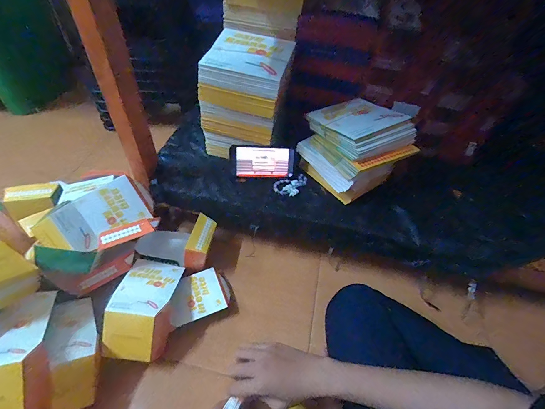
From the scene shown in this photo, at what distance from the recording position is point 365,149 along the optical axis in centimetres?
58.5

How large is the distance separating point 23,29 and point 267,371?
1.249m

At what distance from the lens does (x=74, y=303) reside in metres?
0.567

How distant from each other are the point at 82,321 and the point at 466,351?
730 millimetres

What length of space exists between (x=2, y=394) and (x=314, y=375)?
426 millimetres

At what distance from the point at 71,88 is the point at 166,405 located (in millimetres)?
1106

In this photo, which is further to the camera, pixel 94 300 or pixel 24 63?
pixel 24 63

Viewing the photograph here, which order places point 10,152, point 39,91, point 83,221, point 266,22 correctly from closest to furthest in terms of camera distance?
point 83,221, point 266,22, point 10,152, point 39,91

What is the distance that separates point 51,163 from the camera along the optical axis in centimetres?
93.0

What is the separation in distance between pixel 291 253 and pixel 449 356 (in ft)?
1.252

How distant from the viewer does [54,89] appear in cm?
105.4

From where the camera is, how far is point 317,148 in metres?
0.675

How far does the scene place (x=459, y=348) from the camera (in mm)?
556

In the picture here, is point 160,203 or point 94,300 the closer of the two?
point 94,300

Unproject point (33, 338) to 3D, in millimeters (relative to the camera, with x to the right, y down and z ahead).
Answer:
(-370, 207, 446)

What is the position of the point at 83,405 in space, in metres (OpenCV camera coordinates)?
(-0.320, 0.338, 0.488)

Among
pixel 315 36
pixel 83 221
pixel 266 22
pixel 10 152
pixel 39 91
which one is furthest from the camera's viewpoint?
pixel 39 91

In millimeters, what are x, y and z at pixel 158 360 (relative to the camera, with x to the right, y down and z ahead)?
(-226, 308, 571)

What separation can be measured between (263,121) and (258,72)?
0.343 ft

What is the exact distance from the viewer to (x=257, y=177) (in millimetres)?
716

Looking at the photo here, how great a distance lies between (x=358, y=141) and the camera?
1.893ft

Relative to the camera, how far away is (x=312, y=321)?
64.7 cm

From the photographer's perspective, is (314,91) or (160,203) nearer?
(160,203)
